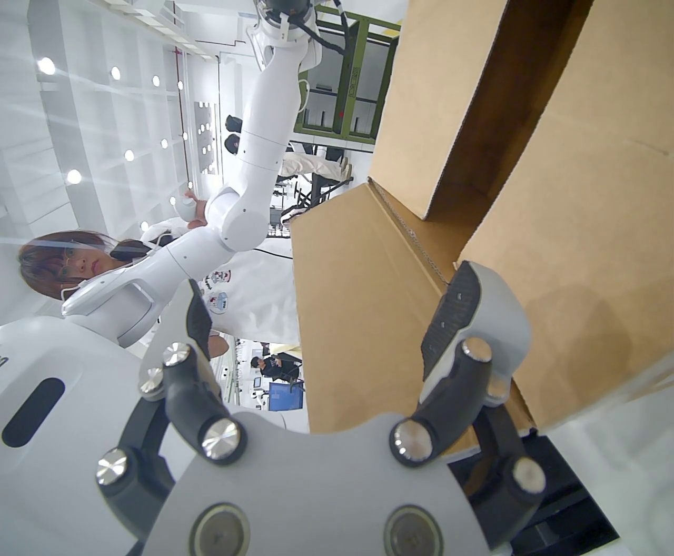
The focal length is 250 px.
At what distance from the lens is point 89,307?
390 mm

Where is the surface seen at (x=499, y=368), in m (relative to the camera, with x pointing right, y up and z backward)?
(0.055, -0.032, -0.076)

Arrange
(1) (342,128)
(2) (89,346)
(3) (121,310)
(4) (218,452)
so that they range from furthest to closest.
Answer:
(1) (342,128) > (3) (121,310) > (2) (89,346) > (4) (218,452)

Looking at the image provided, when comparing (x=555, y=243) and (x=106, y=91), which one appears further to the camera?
(x=106, y=91)

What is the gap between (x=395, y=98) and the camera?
24.1 cm

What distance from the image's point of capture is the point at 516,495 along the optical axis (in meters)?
0.050

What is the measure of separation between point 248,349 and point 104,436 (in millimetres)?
3984

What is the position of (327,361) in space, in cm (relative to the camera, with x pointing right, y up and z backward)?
(0.1, -6.8, -18.3)

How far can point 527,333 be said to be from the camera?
0.073 meters

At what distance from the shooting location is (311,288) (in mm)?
243

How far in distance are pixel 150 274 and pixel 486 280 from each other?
0.526 metres

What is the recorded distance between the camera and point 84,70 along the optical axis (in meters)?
3.612

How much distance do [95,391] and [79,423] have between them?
3.4 cm

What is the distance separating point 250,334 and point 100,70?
5.896 meters

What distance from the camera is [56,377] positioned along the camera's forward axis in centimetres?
24.1

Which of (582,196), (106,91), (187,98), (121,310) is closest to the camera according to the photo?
(582,196)

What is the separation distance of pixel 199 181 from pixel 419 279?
7397 millimetres

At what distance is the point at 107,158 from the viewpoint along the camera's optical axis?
14.144ft

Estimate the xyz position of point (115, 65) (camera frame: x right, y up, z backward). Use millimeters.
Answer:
(-3729, 3610, -4116)

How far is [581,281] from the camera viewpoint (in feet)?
0.332

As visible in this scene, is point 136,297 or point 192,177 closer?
point 136,297

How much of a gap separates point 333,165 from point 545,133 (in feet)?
9.239

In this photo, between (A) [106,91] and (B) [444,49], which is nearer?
(B) [444,49]
